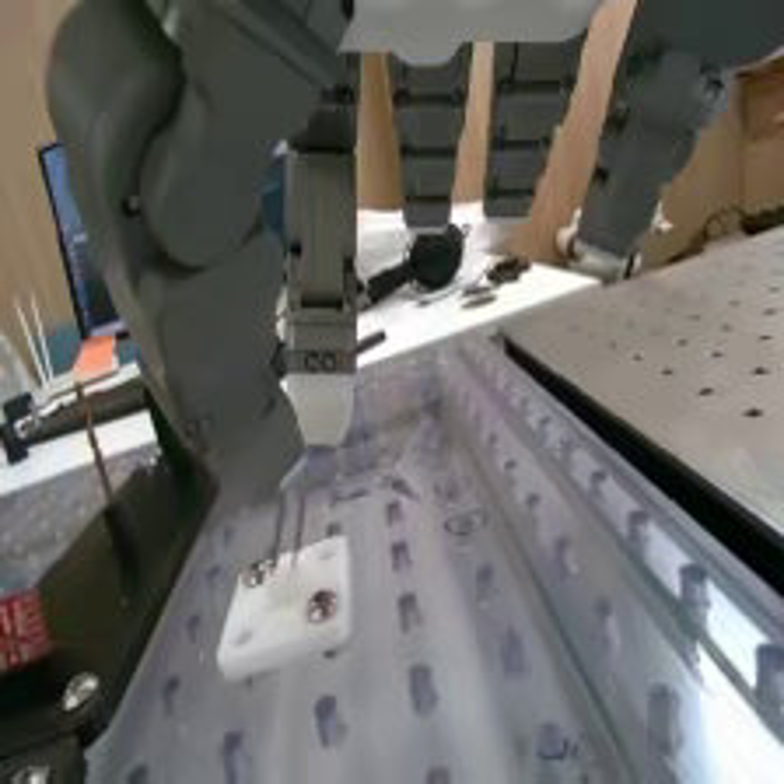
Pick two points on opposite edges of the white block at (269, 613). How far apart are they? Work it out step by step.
Real size ≈ 4.1 cm
Edge pixels: (221, 630), (347, 588)
Size in pixels = sqrt((347 - 221)^2 + (630 - 588)^2) = 133 px
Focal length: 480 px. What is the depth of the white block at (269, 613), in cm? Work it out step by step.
Depth = focal length * real size / size in pixels = 480 * 4.1 / 133 = 14.8 cm
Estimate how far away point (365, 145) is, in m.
2.542
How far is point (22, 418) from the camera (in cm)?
95.8
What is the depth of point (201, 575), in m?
0.195
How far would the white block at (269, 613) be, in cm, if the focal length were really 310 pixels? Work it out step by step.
Depth = focal length * real size / size in pixels = 310 * 4.1 / 133 = 9.6 cm
